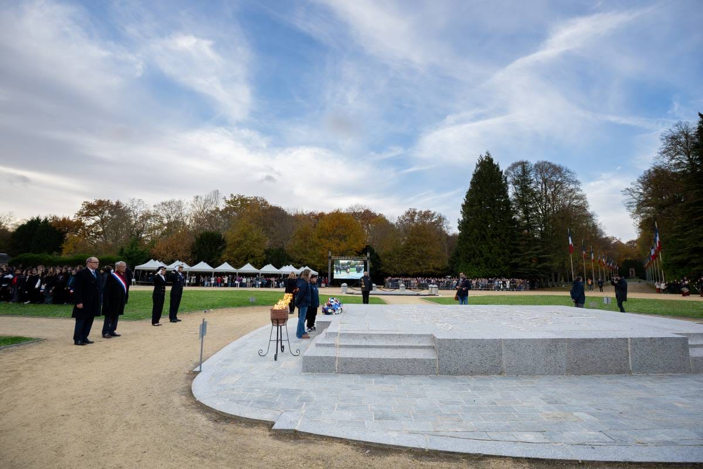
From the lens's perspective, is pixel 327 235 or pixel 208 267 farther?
pixel 327 235

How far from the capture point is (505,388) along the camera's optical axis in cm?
530

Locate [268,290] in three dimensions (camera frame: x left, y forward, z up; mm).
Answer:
(7937, 32812, -5319)

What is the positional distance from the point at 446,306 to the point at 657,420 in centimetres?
941

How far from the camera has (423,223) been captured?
53.3m

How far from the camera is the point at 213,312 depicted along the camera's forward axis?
1544 cm

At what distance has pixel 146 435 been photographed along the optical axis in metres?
3.79

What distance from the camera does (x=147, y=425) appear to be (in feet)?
13.3

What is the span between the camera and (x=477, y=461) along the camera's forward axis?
10.7ft

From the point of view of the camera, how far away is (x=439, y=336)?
636 centimetres

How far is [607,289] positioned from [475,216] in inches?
697

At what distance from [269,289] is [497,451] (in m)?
32.7

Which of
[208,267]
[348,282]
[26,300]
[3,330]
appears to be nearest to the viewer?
[3,330]

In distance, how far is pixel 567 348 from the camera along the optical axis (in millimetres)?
6148

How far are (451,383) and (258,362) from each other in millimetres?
3629

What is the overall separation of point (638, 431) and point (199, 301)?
19549mm

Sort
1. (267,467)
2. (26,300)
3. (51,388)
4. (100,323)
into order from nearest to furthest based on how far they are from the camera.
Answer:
1. (267,467)
2. (51,388)
3. (100,323)
4. (26,300)

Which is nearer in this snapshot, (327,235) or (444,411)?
(444,411)

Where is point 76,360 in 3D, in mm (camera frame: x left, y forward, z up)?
(5513, 6918, -2519)

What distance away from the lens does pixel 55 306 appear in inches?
614

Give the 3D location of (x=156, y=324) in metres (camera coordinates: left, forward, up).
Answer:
(6.45, 11.43, -2.98)

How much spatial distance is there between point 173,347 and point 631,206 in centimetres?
4277

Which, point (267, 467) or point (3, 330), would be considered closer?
point (267, 467)
